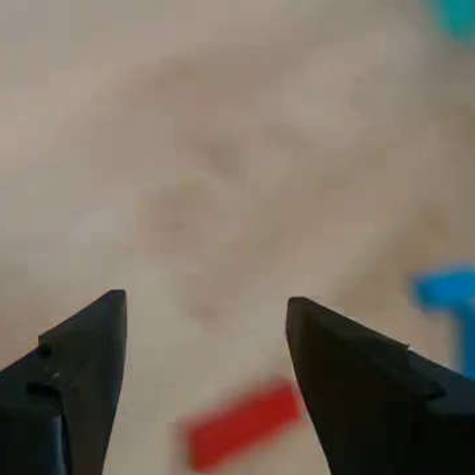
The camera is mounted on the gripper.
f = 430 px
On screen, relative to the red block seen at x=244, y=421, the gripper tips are higher.
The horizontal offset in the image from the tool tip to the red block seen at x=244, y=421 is 28 mm right.
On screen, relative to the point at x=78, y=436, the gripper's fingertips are higher.
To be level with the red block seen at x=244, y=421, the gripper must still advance 104 mm.
